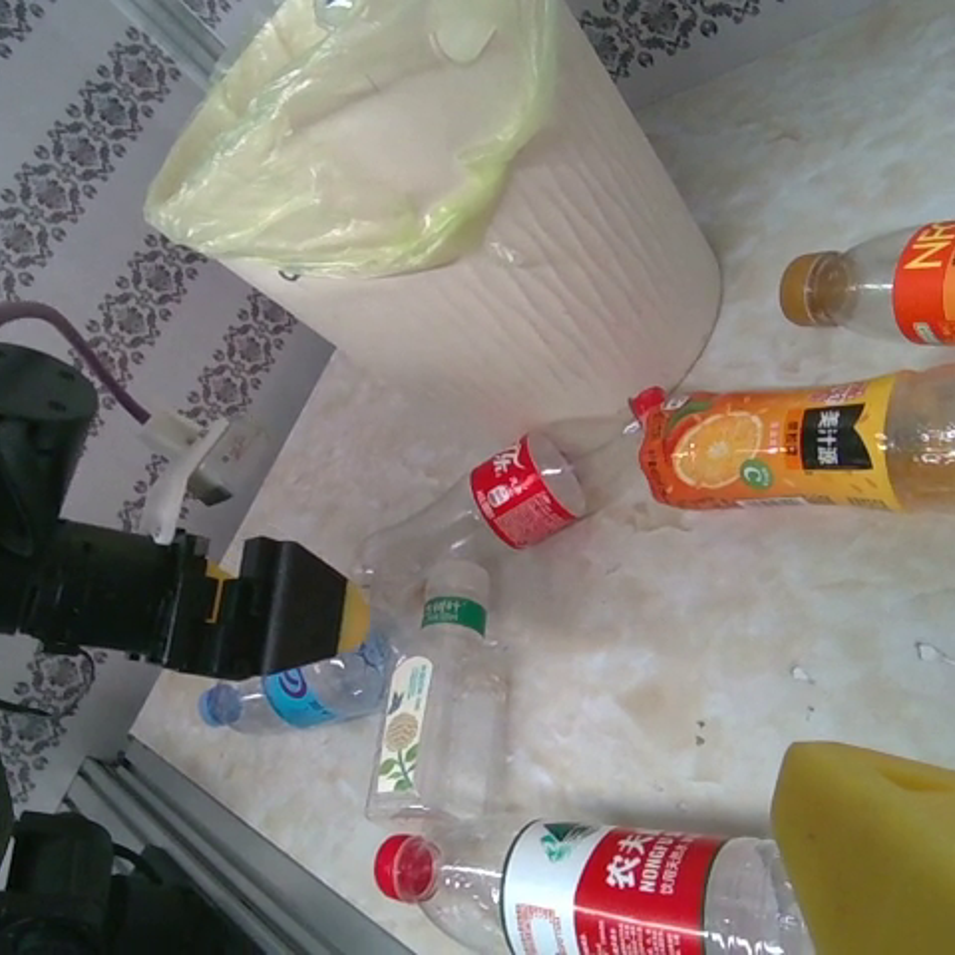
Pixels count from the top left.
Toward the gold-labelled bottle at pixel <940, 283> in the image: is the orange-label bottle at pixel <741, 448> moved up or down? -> Up
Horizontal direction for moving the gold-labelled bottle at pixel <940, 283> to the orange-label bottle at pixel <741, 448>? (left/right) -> Left
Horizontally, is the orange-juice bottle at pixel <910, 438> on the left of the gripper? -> No
